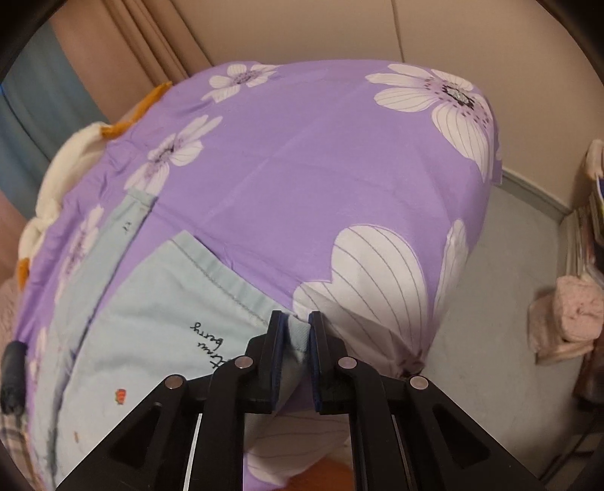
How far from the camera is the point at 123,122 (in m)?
0.497

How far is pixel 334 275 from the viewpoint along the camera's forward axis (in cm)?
12.1

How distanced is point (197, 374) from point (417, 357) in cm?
12.3

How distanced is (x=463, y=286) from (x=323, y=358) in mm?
607

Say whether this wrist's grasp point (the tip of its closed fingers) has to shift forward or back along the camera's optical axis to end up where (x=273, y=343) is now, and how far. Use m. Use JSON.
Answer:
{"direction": "back", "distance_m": 0.042}

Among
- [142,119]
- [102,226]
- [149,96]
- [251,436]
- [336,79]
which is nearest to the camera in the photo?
[251,436]

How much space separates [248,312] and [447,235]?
12.4cm

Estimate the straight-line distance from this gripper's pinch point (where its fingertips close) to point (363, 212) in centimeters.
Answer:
7.4

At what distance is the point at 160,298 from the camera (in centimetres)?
13.5

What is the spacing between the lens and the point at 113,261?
0.216 m

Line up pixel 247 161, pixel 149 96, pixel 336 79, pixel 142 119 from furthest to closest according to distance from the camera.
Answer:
1. pixel 149 96
2. pixel 142 119
3. pixel 336 79
4. pixel 247 161

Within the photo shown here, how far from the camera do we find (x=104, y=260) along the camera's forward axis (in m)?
0.232

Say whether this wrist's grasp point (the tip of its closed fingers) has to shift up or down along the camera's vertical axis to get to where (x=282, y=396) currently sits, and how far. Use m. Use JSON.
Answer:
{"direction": "down", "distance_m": 0.024}

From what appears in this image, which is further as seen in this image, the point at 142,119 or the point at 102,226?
the point at 142,119

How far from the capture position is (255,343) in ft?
0.301

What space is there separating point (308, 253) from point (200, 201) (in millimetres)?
125

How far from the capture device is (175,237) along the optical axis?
6.32 inches

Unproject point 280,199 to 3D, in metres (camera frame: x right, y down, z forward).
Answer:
(-0.014, -0.042, 0.158)

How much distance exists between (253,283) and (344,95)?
0.752 feet

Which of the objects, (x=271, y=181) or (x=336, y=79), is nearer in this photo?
(x=271, y=181)

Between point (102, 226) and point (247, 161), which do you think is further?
point (102, 226)

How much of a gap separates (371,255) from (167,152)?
386 mm

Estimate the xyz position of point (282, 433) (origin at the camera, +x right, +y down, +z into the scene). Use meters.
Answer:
(-0.009, 0.082, 0.087)

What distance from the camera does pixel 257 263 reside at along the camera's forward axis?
13.6 cm

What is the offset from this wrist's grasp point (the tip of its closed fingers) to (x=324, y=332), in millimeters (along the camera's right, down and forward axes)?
(9, -5, -32)

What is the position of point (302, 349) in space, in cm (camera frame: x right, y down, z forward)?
(0.0, 4.1, 10.2)

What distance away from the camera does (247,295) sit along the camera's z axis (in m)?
0.123
